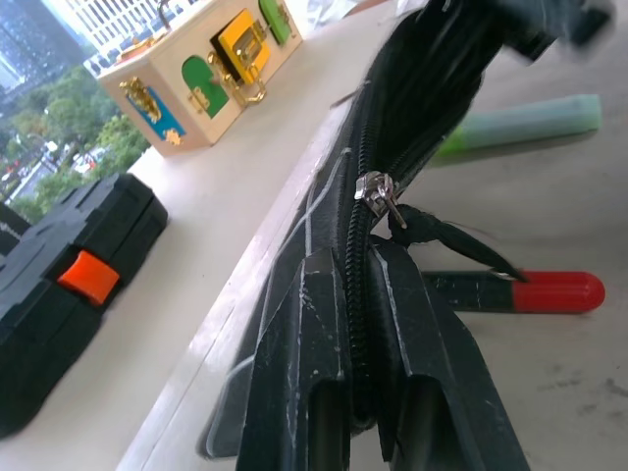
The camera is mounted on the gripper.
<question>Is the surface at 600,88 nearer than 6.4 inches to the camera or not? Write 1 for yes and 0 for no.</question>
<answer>0</answer>
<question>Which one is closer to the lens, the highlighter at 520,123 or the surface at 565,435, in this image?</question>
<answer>The surface at 565,435.</answer>
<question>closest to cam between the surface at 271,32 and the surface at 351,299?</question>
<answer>The surface at 351,299.</answer>
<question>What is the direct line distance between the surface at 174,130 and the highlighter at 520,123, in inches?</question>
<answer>About 15.3 inches.</answer>
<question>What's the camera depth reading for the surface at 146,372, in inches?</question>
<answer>About 9.6 inches.</answer>
